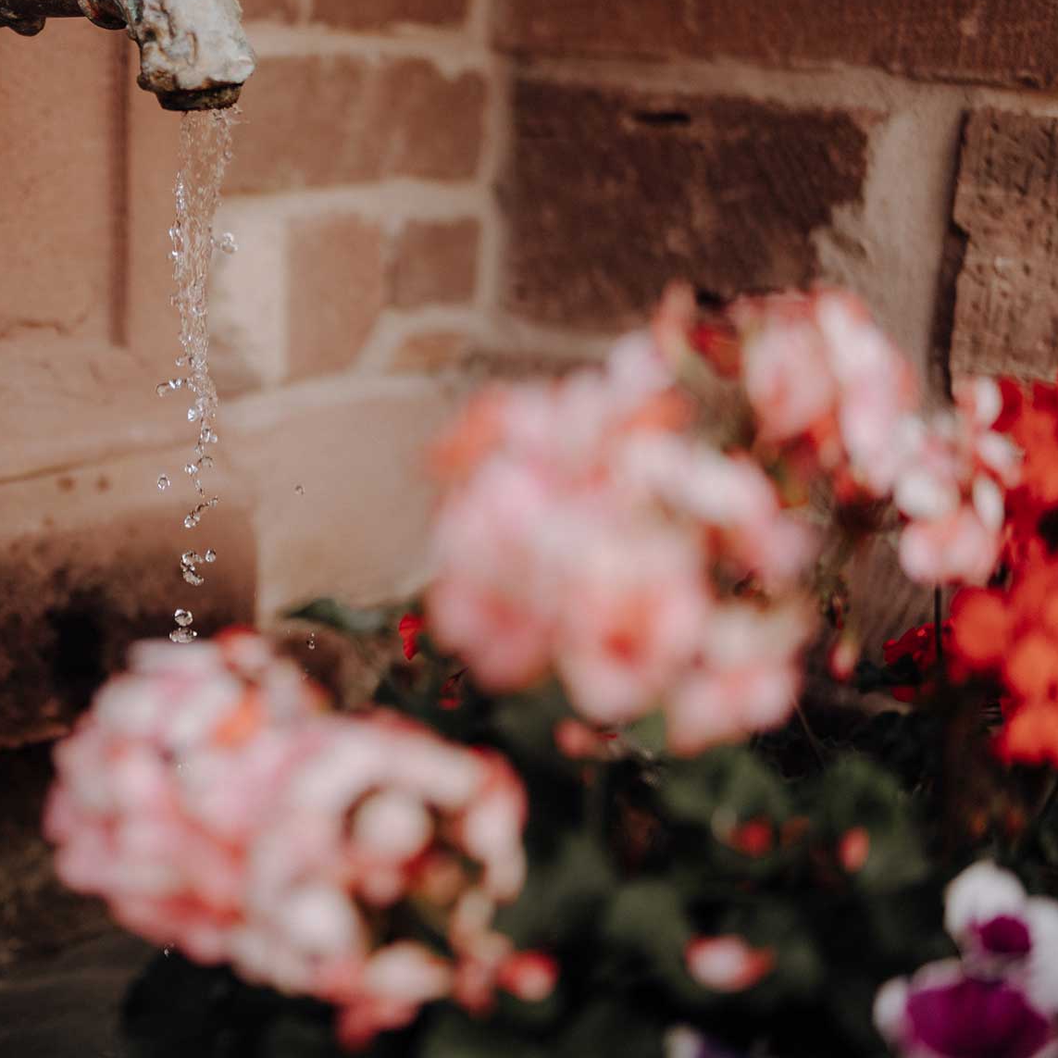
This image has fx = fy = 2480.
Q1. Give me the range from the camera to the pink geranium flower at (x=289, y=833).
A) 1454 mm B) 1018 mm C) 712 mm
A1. C

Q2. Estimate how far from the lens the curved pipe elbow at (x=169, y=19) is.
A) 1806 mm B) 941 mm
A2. B

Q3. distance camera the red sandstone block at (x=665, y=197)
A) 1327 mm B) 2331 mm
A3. A

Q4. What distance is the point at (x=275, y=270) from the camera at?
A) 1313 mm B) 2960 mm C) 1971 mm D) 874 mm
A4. A

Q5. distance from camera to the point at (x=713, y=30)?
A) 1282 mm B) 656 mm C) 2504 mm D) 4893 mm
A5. A

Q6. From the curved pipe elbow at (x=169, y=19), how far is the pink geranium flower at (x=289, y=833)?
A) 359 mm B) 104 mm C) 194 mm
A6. A

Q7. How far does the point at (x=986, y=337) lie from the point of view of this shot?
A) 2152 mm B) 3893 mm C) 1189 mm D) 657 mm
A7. C

